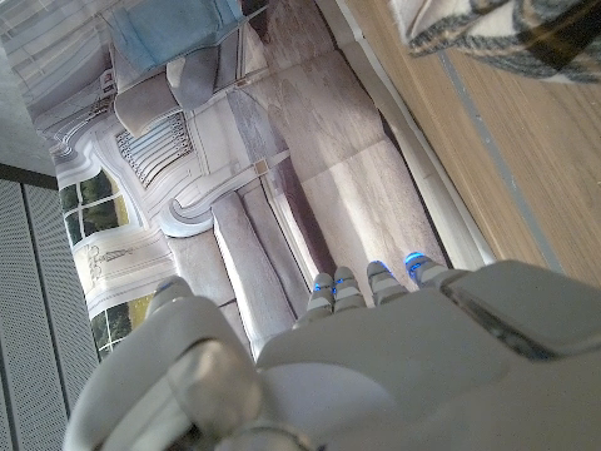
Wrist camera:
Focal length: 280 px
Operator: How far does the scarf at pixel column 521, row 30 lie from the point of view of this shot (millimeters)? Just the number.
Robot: 147
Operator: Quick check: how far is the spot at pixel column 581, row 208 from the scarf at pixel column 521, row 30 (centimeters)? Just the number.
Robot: 16.3
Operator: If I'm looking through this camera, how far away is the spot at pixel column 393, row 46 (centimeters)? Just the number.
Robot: 47.2
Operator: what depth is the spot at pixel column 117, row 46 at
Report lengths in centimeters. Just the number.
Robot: 74.5
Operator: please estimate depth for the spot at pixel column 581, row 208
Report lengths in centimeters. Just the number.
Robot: 24.0
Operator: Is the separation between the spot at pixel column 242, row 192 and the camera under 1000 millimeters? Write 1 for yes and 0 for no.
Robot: 1
